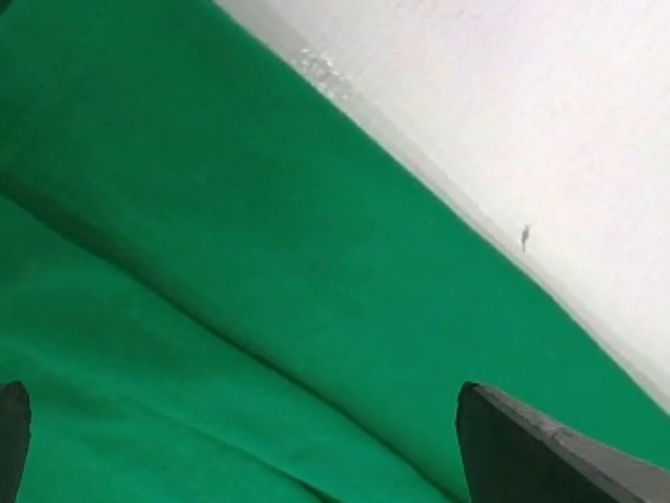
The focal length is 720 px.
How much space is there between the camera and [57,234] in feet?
0.571

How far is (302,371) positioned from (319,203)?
51 millimetres

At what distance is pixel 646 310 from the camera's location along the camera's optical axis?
0.261 metres

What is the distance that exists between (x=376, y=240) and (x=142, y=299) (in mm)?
68

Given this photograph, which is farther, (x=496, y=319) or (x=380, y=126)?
(x=496, y=319)

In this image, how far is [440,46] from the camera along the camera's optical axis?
0.648 ft

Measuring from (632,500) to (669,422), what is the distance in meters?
0.218

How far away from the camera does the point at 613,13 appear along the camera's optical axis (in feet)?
0.695

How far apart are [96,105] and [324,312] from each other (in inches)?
3.37

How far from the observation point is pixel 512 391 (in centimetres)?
24.5

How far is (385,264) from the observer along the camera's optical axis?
212 millimetres

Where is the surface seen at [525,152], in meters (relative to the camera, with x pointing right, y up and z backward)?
(0.054, 0.028, -0.219)

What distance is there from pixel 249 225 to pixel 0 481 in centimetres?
9.3

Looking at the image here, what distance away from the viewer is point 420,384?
231mm

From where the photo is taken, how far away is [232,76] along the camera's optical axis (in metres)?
0.178

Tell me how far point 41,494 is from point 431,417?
0.410ft

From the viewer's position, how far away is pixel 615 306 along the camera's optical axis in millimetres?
255

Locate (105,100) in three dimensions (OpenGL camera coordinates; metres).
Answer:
(-0.055, 0.036, -0.168)

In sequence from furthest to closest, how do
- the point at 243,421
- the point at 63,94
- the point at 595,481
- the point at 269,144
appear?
the point at 243,421 → the point at 269,144 → the point at 63,94 → the point at 595,481

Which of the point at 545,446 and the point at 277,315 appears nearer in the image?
the point at 545,446

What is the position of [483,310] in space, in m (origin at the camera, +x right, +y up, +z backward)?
(0.045, -0.018, -0.231)

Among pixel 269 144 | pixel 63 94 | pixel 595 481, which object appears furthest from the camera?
pixel 269 144

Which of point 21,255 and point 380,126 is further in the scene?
point 380,126
